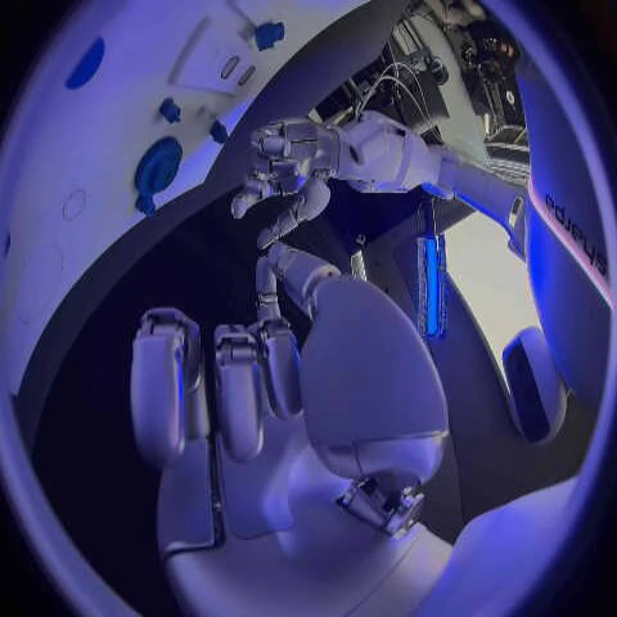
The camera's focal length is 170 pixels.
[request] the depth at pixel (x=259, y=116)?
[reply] about 0.25 meters
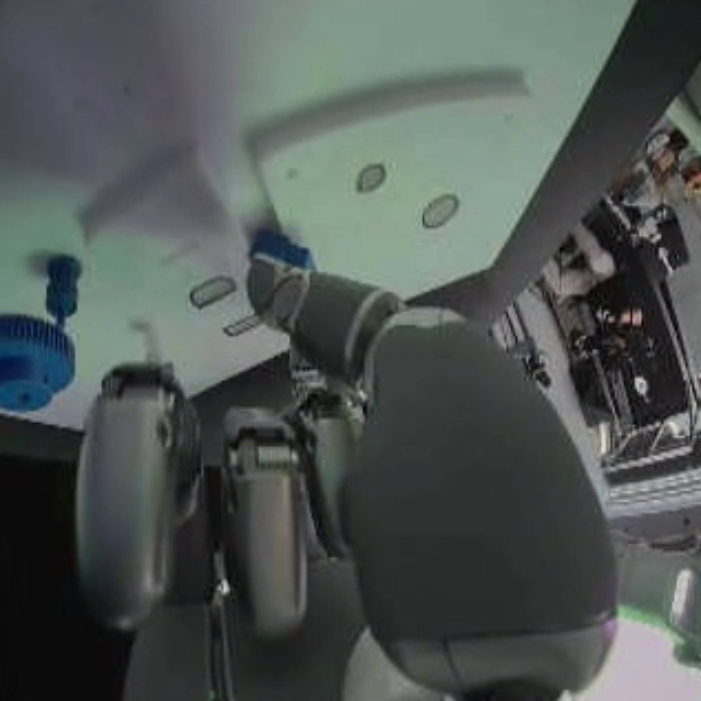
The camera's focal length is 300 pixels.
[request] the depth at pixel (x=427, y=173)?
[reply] about 0.12 meters
